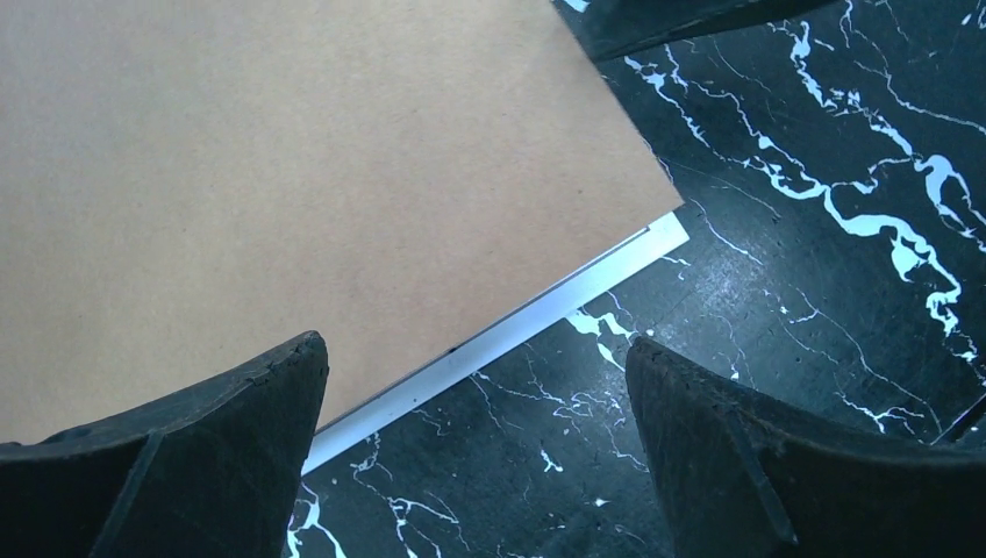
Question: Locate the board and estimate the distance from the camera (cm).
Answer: (291, 174), 19.6 cm

